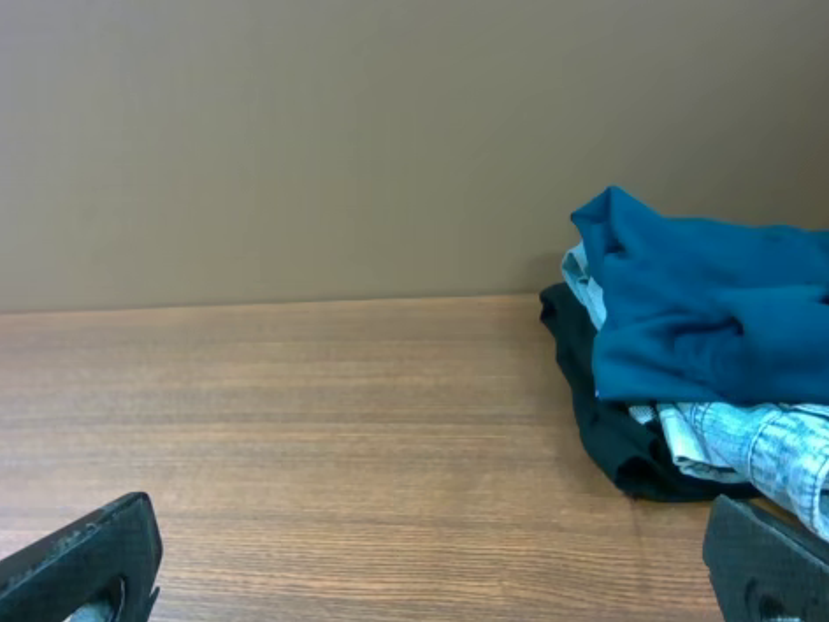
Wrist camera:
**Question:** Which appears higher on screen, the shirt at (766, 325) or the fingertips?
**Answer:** the shirt at (766, 325)

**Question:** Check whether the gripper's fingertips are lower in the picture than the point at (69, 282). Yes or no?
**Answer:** yes

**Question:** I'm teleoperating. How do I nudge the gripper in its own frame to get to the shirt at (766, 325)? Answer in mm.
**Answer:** right 168 mm, down 58 mm, forward 198 mm

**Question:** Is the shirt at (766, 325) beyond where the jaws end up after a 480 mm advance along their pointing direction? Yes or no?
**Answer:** no

